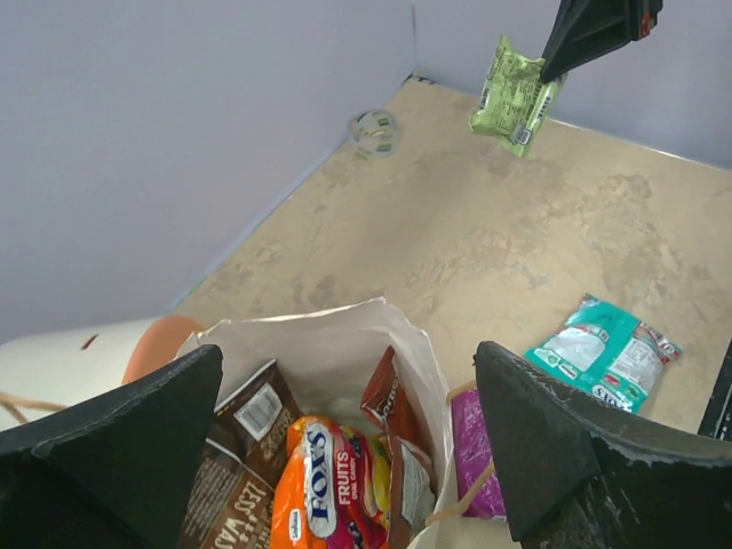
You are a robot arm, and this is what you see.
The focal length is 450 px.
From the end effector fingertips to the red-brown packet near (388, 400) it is 251 mm.
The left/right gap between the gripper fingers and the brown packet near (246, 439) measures 102 mm left.
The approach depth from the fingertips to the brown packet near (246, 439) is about 78 mm.
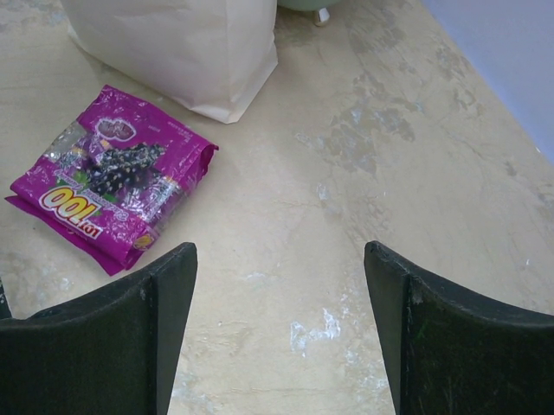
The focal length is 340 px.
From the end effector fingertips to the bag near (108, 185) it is 259 mm.
